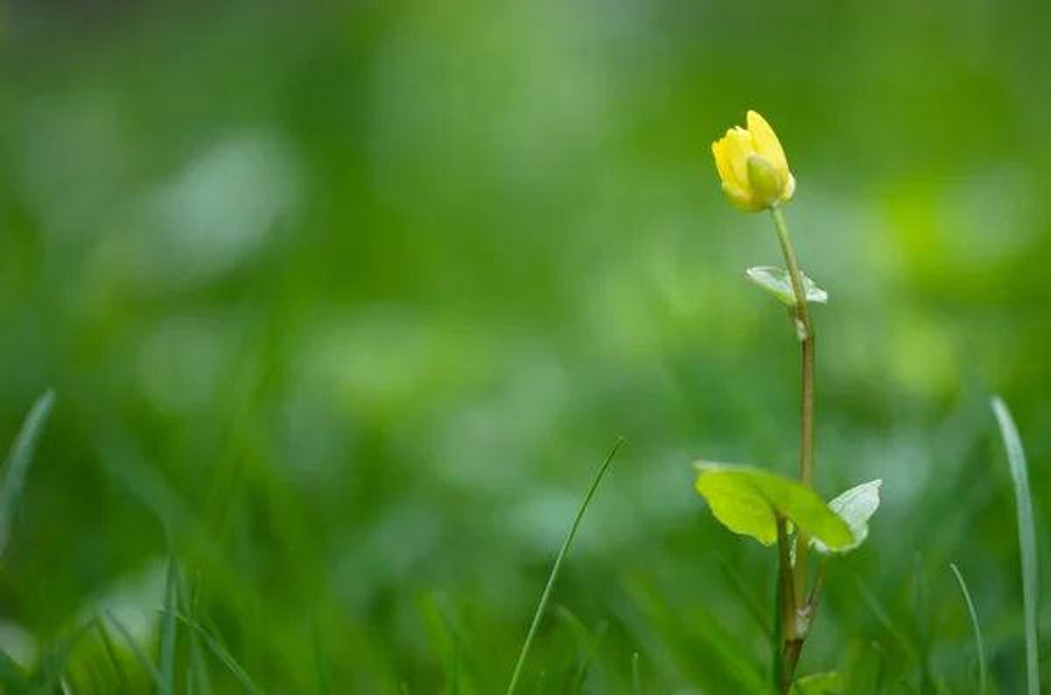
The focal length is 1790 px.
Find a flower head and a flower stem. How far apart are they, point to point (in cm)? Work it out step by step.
Flower head: pixel (754, 167), depth ≈ 27.4 cm
Flower stem: pixel (806, 429), depth ≈ 27.0 cm
Difference across the image ≈ 4.1 cm
Depth difference = 27.4 − 27.0 = 0.4 cm
Straight-line distance = √(difference across the image² + depth difference²) = √(4.1² + 0.4²) = 4.1 cm
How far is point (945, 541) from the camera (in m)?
0.37
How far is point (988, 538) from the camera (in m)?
0.39
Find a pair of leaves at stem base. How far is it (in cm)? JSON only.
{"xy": [787, 501], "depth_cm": 26.3}
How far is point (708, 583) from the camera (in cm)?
39.5
